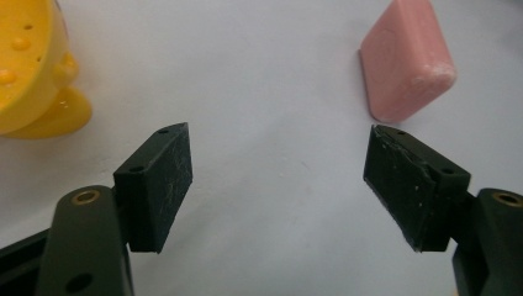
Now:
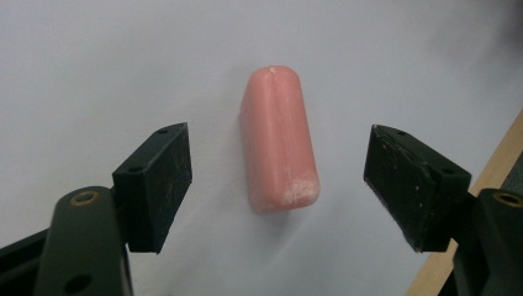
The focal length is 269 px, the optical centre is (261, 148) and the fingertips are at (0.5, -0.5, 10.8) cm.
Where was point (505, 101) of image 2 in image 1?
out of view
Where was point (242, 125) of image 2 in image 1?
[363, 55]
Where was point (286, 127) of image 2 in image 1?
[428, 29]
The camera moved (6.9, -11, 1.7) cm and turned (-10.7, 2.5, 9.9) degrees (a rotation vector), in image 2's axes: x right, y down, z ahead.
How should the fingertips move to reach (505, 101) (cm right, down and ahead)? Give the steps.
Match in image 1: out of view, so can't triangulate
Estimated depth ≈ 24.2 cm
Right of the camera ≈ 22.2 cm
Down from the camera ≈ -4.2 cm
From the fingertips = (right, down, depth) - fingertips = (22.2, -4.2, 24.2) - (0.5, -0.5, 10.8) = (21.7, -3.7, 13.4) cm
If I closed now, would that point be between the fingertips? no
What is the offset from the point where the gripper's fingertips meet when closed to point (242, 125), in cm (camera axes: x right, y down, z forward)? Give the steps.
Match in image 1: (363, 55)
Lens distortion: small
With the camera's turn undone = (363, 55) rotated by (10.7, -2.5, -9.9) degrees = (335, -21)
Shift in y = -21 - 125 = -146 px
Pixels from centre = -21 - 148 = -169 px
Depth = (focal length * move down - pixels from centre * move ahead) / shift = (269 * (-11) - (-169) * 1.7) / (-146) = (-2959 - (-287.3)) / (-146) = -2671.7 / (-146) = 18.3 cm
Right of the camera = (x - centre x) * depth / focal length = (242 - 261) * 18.3 / 269 = -1.3 cm
Down from the camera = (y - centre y) * depth / focal length = (125 - 148) * 18.3 / 269 = -1.6 cm
From the fingertips = (right, down, depth) - fingertips = (-1.3, -1.6, 18.3) - (0.5, -0.5, 10.8) = (-1.8, -1.1, 7.5) cm
If I closed now, would that point be between the fingertips? no
